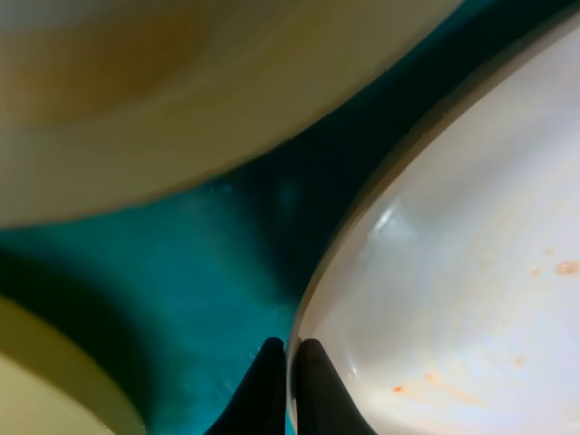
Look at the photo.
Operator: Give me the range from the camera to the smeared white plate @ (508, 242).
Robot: 96 mm
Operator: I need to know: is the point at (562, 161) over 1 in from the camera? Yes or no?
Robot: yes
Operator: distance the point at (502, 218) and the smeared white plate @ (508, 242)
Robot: 8 mm
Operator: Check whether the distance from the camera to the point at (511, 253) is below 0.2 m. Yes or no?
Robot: yes
